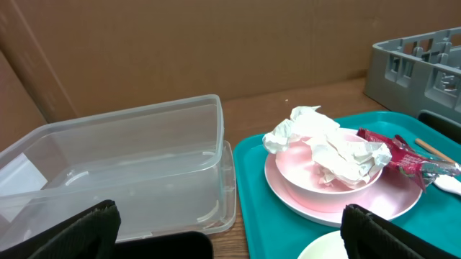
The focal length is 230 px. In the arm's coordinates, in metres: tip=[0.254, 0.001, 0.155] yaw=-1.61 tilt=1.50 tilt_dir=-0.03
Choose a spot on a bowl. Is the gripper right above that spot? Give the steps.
Bowl: at (322, 198)
Going straight down, the gripper lands: below the image
Offset right in the image ≈ 0.077 m
Offset up in the image ≈ 0.107 m
Image right, in the arm's axes = (cos(yaw), sin(yaw)) = (cos(-1.61), sin(-1.61)) = (-0.039, -0.999)
Image up, in the arm's axes = (-sin(yaw), cos(yaw)) = (0.999, -0.039)
Move = offset right * image right + offset up * image up = 0.077 * (-0.039, -0.999) + 0.107 * (0.999, -0.039) = (0.104, -0.081) m
New position = tip + move = (0.254, 0.001) + (0.104, -0.081) = (0.358, -0.080) m
Distance to move = sqrt(0.104^2 + (-0.081)^2) = 0.132 m
Lined up (within 0.02 m)? 0.132 >= 0.02, so no
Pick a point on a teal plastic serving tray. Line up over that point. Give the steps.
Teal plastic serving tray: at (281, 232)
Going straight down, the gripper lands: below the image
Offset right in the image ≈ 0.032 m
Offset up in the image ≈ 0.102 m
Image right, in the arm's axes = (cos(yaw), sin(yaw)) = (cos(-1.61), sin(-1.61)) = (-0.039, -0.999)
Image up, in the arm's axes = (-sin(yaw), cos(yaw)) = (0.999, -0.039)
Move = offset right * image right + offset up * image up = 0.032 * (-0.039, -0.999) + 0.102 * (0.999, -0.039) = (0.101, -0.036) m
New position = tip + move = (0.254, 0.001) + (0.101, -0.036) = (0.355, -0.035) m
Distance to move = sqrt(0.101^2 + (-0.036)^2) = 0.107 m
Lined up already (within 0.02 m)? 0.107 >= 0.02, so no
